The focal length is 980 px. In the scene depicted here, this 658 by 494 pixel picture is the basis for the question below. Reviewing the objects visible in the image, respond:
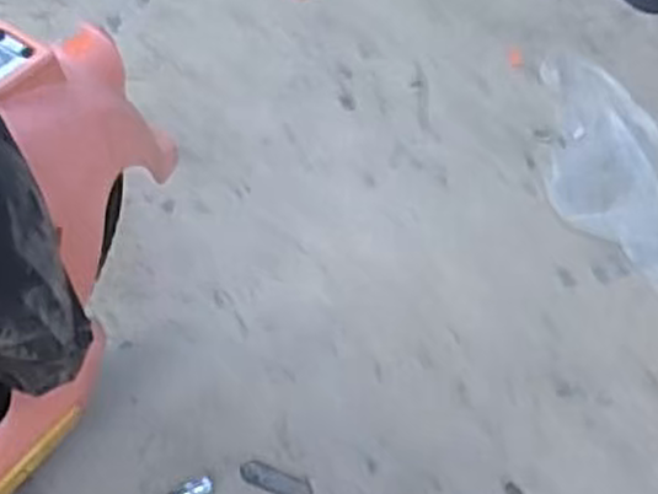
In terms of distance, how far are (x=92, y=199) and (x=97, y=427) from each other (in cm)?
34.8

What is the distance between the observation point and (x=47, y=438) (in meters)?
0.709

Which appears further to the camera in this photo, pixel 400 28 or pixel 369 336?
pixel 400 28

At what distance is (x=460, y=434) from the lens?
967mm

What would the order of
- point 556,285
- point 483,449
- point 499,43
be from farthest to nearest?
point 499,43
point 556,285
point 483,449

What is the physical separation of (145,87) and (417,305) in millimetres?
462

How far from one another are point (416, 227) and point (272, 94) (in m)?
0.274

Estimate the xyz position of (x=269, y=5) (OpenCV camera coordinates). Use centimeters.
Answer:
(-8.3, -34.0, 136.6)

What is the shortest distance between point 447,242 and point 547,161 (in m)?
0.190

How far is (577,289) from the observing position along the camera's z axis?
3.594 ft

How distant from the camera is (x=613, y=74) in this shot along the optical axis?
4.278 ft

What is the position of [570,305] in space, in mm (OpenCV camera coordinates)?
(259, 62, 1080)

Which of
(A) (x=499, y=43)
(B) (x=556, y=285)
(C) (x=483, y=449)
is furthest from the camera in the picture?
(A) (x=499, y=43)

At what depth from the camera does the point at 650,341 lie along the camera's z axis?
1055mm

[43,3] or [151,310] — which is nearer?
[151,310]

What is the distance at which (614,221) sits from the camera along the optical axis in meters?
1.145

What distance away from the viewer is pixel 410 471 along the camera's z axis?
3.079ft

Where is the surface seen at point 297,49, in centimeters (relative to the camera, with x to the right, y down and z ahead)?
(-4.3, -26.6, 131.2)

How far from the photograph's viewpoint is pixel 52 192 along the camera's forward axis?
640 millimetres

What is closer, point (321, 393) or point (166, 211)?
point (321, 393)

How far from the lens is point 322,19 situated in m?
1.356

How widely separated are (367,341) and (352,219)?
16.0 cm

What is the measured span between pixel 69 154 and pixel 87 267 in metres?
0.082
